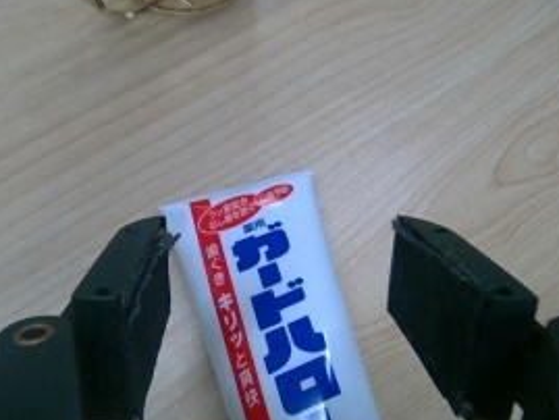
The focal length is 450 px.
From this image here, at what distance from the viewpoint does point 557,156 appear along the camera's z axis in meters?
0.210

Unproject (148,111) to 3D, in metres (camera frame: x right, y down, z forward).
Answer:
(-0.058, -0.044, 0.197)

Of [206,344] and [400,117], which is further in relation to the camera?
[400,117]

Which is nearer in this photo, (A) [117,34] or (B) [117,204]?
(B) [117,204]

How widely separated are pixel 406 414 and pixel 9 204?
0.169m

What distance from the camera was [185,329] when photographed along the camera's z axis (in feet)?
0.523

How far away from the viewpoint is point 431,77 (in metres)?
0.221

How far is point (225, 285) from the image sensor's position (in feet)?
0.479

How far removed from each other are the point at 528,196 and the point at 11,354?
0.661 ft

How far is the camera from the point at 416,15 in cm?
23.7

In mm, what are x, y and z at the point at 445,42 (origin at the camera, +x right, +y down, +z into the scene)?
(80, -82, 232)

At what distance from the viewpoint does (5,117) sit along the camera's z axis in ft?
0.615

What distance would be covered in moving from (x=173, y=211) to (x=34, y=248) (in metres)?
0.057

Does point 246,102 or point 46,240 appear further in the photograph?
point 246,102

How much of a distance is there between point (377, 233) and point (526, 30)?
0.465 feet

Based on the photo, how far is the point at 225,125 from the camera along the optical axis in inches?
7.79

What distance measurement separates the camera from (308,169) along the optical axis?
0.636ft

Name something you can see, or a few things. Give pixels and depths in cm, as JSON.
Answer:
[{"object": "toothpaste tube", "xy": [281, 319], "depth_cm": 14.0}]
